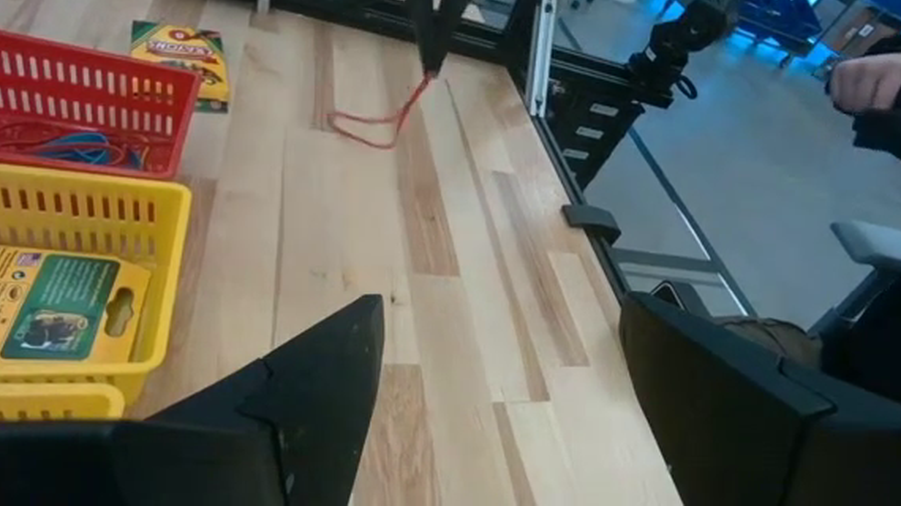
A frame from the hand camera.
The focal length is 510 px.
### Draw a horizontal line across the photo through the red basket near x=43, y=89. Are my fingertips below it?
yes

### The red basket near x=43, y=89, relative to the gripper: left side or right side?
left

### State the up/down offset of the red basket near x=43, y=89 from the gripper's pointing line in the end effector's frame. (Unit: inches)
up 1.0

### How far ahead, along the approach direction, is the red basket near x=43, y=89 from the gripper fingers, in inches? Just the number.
9.7

